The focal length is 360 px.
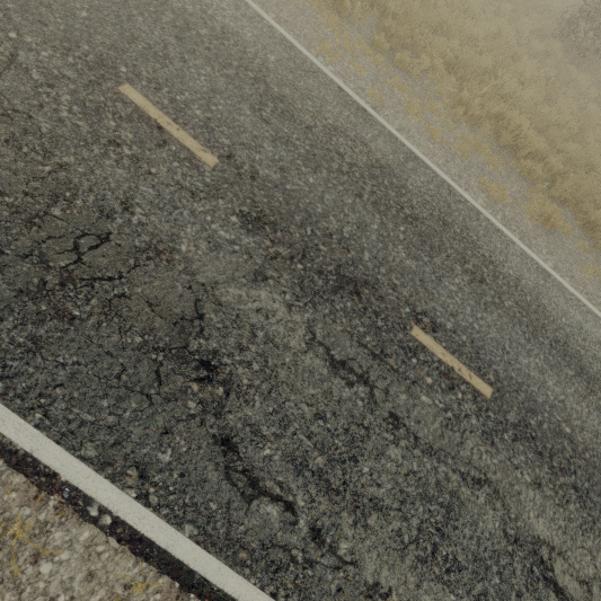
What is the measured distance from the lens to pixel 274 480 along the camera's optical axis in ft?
11.7

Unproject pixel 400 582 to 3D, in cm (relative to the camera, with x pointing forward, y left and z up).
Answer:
(370, -106, -299)

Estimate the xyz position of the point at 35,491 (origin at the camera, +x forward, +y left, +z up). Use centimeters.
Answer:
(286, 226, -163)

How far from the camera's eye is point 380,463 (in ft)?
13.5

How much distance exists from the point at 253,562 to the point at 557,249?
8.62 metres

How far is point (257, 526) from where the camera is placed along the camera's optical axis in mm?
3358

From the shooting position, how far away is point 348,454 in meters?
4.00

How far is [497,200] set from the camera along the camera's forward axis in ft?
25.9

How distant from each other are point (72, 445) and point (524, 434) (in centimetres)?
569

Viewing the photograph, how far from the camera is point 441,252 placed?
20.1ft

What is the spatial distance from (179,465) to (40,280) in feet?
7.37

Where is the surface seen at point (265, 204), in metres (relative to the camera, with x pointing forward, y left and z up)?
(4.89, 0.48, 1.27)

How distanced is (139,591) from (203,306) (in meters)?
2.65

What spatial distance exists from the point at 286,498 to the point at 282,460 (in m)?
0.37

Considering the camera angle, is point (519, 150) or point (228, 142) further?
point (519, 150)

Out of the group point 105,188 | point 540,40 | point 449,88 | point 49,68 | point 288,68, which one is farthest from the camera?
point 540,40

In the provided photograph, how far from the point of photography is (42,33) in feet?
14.7

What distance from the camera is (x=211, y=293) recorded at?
4.06 meters

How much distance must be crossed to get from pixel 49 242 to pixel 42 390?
1.49m

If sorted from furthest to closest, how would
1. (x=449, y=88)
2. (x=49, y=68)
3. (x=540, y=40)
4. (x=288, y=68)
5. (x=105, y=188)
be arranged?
(x=540, y=40)
(x=449, y=88)
(x=288, y=68)
(x=49, y=68)
(x=105, y=188)

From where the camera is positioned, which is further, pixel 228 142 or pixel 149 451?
pixel 228 142

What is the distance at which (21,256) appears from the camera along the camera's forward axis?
3407 millimetres
